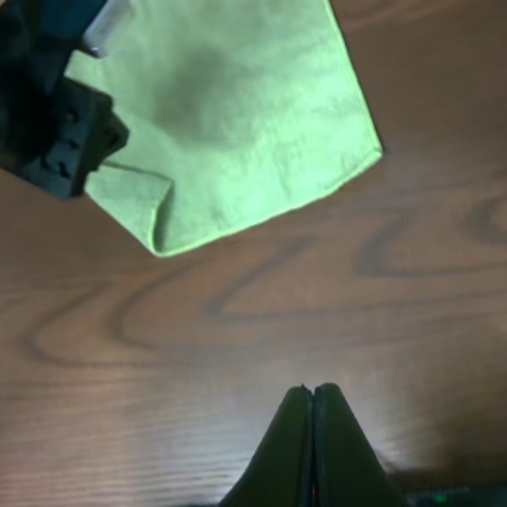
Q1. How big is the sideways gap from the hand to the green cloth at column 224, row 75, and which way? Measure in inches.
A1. left by 3.2 in

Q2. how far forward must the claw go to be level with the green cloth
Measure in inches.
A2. 15.6 in

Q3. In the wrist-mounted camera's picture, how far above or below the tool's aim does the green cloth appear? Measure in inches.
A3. up by 1.7 in

